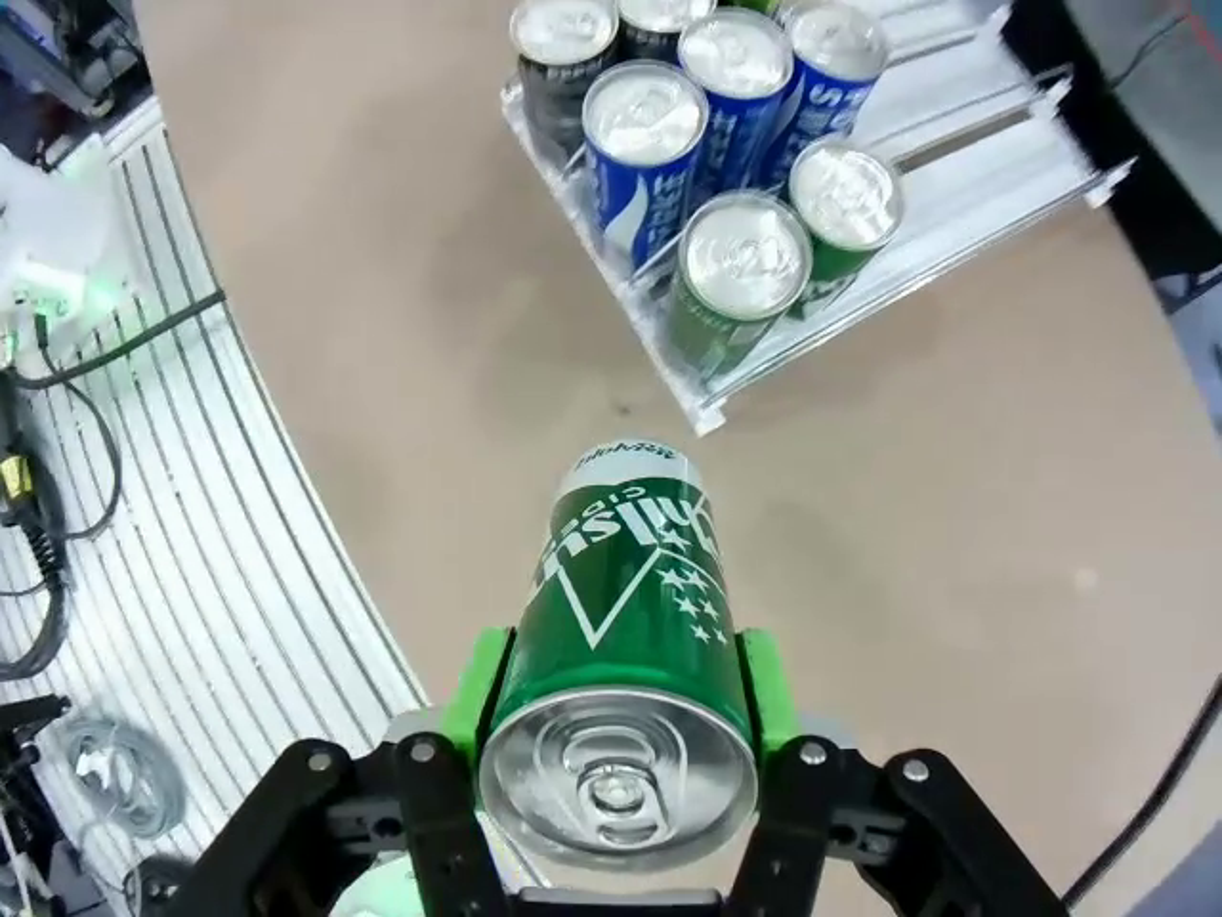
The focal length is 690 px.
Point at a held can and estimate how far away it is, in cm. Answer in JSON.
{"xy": [623, 631], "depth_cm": 11.2}
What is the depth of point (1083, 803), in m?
0.380
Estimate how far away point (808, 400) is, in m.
0.395
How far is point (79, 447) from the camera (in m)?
0.533
